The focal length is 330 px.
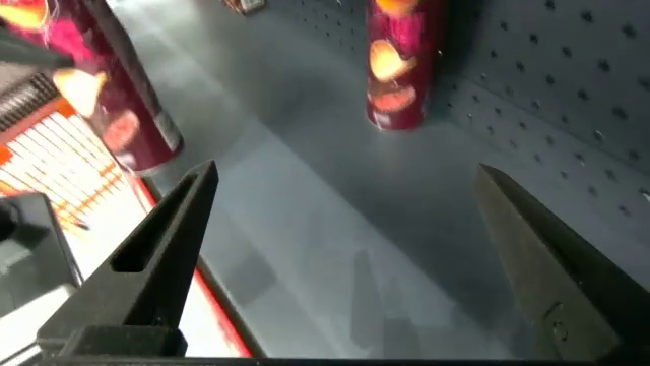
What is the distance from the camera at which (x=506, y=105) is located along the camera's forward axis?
30.6 centimetres

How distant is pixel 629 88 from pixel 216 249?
349mm

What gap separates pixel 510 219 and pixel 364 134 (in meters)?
0.273

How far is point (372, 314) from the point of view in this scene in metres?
0.268

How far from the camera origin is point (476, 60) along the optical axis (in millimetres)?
301

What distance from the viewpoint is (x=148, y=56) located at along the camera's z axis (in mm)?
489

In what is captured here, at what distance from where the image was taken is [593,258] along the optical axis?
7.9cm

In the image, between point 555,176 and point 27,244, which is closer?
point 555,176

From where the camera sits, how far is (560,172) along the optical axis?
0.987 feet

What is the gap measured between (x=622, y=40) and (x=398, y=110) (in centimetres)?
16.9

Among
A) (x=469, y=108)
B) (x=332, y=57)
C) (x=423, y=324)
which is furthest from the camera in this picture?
(x=332, y=57)

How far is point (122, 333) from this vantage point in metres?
0.061

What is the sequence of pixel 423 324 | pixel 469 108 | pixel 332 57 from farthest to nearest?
pixel 332 57 → pixel 469 108 → pixel 423 324

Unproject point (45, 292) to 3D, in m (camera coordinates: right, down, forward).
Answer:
(-0.362, 0.143, 0.427)

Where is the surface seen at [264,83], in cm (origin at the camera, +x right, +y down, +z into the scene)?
(-7.6, -12.6, 42.5)

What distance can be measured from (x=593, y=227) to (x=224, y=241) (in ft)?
1.081

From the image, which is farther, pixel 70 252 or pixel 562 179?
pixel 70 252

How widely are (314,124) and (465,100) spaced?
162mm

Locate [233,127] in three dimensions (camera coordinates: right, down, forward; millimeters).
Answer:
(-107, -64, 391)

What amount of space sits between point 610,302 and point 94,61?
31.2cm

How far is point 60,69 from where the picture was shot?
245mm

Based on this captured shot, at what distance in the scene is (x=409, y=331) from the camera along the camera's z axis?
258 mm
